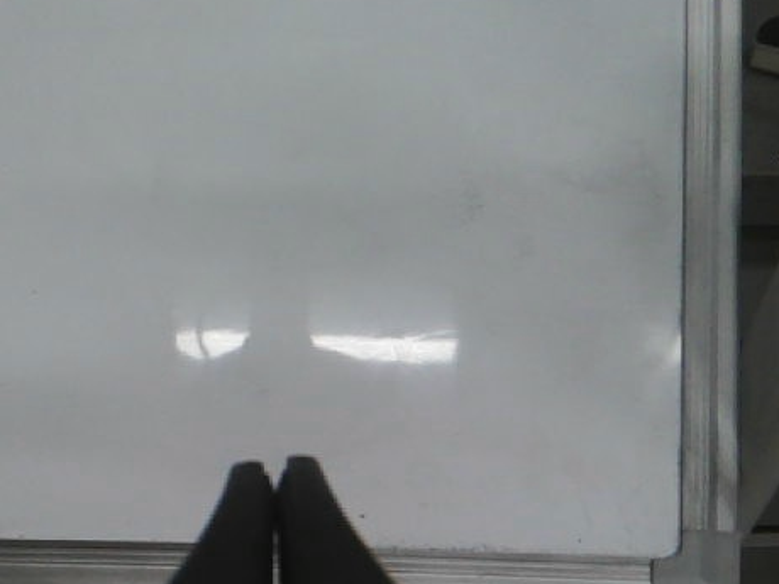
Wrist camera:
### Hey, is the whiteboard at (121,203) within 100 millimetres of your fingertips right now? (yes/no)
No.

